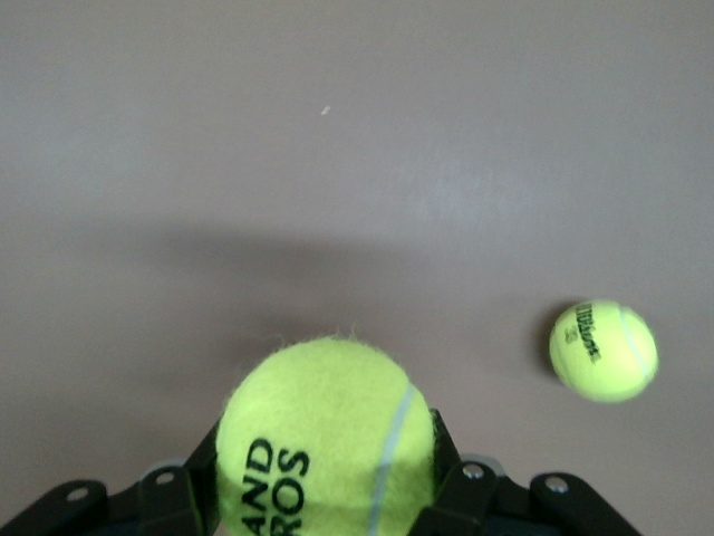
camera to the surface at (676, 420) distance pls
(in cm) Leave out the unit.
34.3
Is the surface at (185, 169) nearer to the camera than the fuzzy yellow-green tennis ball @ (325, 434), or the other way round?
fuzzy yellow-green tennis ball @ (325, 434)
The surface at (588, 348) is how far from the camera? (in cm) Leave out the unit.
29.0
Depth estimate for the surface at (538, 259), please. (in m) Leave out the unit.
0.334
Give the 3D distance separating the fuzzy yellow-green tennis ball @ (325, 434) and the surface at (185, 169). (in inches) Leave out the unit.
11.4
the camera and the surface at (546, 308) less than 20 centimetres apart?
no
